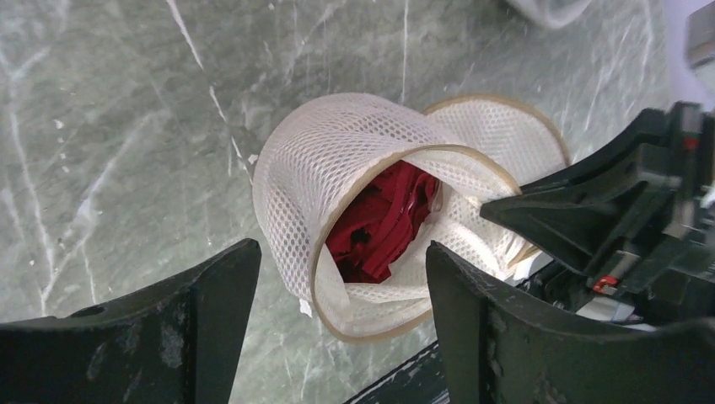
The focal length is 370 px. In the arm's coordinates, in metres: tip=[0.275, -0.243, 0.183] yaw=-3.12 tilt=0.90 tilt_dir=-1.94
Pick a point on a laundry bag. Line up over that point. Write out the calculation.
Laundry bag: at (455, 149)
Going straight down, the gripper lands at: (310, 232)
Offset right in the picture ~ 0.082 m
Offset up in the picture ~ 0.044 m
Picture right, in the arm's axes = (cos(yaw), sin(yaw)) = (cos(-3.12), sin(-3.12)) = (-1.000, -0.022)
Picture up, in the arm's axes = (-sin(yaw), cos(yaw)) = (0.022, -1.000)
Move = offset right * picture right + offset up * picture up = 0.082 * (-1.000, -0.022) + 0.044 * (0.022, -1.000) = (-0.081, -0.046) m
New position = tip + move = (0.275, -0.243) + (-0.081, -0.046) = (0.194, -0.289) m
Length of the move = sqrt((-0.081)**2 + (-0.046)**2) = 0.093 m
Already lined up (within 0.02 m)? 0.093 >= 0.02, so no
